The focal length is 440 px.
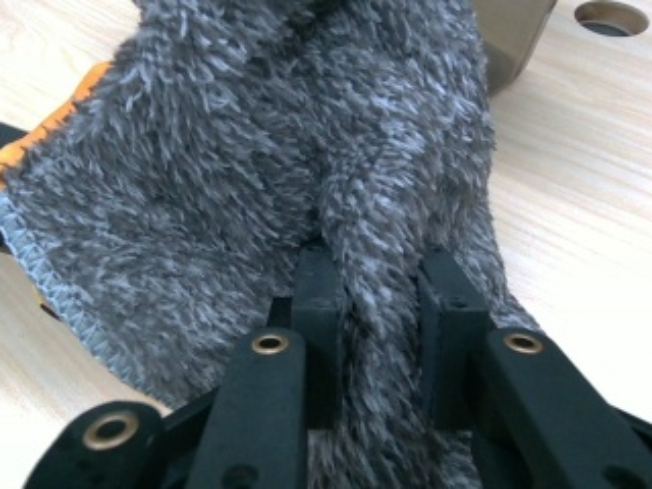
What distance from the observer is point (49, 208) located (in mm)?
91

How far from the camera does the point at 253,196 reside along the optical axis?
0.095 metres

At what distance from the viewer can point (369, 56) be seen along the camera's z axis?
9.6cm

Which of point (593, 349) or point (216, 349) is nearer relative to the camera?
point (216, 349)

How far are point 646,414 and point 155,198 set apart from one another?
0.191m

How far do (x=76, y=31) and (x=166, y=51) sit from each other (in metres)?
0.330

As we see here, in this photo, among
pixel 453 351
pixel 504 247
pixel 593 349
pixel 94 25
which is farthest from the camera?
pixel 94 25

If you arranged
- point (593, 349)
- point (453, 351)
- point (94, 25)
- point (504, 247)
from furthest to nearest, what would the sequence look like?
1. point (94, 25)
2. point (504, 247)
3. point (593, 349)
4. point (453, 351)

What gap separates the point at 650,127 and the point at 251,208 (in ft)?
0.869

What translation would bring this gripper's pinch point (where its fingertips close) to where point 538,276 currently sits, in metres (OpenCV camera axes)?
(0.088, 0.008, 0.091)

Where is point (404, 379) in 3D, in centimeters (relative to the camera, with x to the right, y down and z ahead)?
(1.4, 2.4, 7.8)

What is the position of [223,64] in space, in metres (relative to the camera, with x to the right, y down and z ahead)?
(-0.020, -0.036, 0.088)

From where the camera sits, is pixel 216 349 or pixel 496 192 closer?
pixel 216 349

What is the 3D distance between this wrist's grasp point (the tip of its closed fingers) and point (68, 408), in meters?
0.148

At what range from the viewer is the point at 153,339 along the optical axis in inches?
3.54

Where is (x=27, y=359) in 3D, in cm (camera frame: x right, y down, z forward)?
(-13.1, 5.0, 19.4)

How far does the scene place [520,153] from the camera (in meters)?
0.246

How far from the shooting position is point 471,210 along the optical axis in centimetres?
10.5

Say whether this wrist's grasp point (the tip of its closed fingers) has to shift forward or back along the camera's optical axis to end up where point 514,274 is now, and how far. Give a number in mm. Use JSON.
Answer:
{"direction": "forward", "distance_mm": 92}

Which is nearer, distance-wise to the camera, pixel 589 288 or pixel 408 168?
pixel 408 168

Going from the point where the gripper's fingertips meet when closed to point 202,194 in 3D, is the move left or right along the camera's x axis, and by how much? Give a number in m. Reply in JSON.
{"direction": "left", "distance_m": 0.037}

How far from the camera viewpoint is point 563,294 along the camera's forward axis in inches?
7.77

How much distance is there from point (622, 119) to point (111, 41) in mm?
354

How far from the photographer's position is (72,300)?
0.292 feet

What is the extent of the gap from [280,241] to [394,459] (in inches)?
1.90

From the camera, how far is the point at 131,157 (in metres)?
0.092
